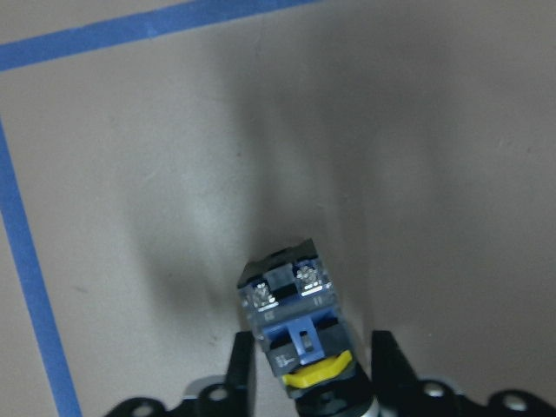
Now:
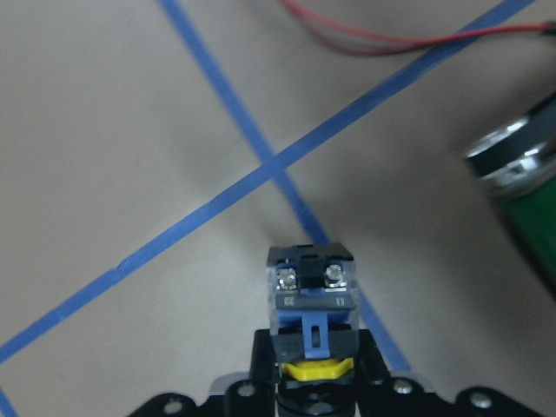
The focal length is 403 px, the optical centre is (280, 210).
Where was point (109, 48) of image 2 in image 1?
out of view
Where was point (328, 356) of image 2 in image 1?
moved
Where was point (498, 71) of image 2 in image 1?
out of view
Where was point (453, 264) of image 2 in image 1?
out of view
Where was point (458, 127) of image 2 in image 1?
out of view
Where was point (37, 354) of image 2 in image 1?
[85, 79]
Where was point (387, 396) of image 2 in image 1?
on the gripper
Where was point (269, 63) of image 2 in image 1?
out of view
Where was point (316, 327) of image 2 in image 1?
moved
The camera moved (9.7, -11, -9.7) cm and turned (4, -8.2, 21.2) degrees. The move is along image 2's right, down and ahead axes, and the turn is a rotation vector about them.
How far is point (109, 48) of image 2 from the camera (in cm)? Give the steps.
In image 1: out of view, so can't triangulate
Depth by eye ≈ 25.3 cm
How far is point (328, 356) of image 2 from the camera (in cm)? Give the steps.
In image 1: it moved, so can't triangulate
Depth by eye ≈ 13.1 cm
